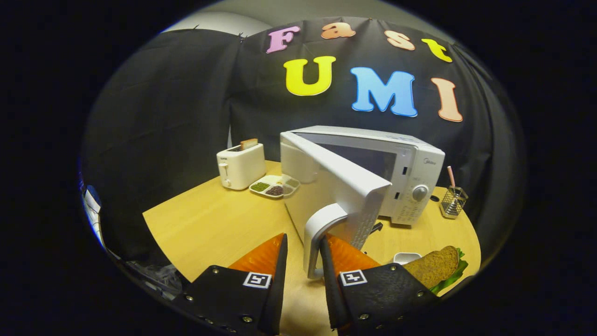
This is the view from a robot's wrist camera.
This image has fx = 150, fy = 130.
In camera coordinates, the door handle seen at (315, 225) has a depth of 0.134 metres.
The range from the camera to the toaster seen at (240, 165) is 0.544 metres.
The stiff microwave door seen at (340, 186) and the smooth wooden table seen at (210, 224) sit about 0.415 metres from each other.
